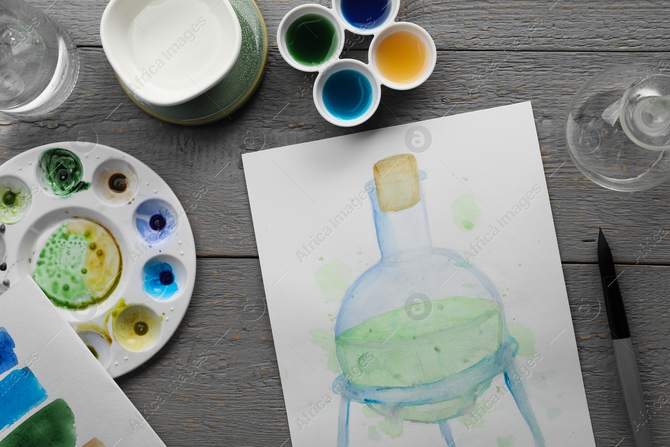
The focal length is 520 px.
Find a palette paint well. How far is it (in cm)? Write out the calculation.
Location: (402, 57)
Edge pixels: (378, 70), (425, 44)
Apparent size = sqrt((425 - 378)^2 + (70 - 44)^2) = 54 px
Real size: about 3.7 cm
Distance from the camera = focal length * real size / apparent size = 520 * 3.7 / 54 = 35.6 cm
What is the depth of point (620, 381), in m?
0.36
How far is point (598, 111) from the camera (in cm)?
34.4
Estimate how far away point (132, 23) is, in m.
0.36
